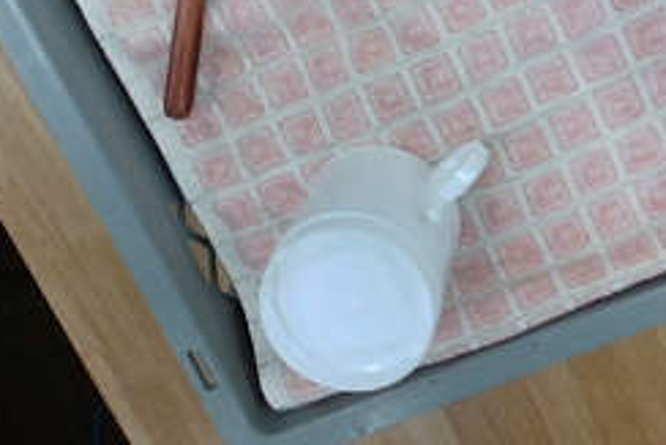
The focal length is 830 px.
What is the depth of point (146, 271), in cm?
36.1
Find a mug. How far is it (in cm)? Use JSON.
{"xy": [369, 268], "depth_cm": 30.1}
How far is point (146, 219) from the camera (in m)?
0.360
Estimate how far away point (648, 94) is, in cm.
35.8
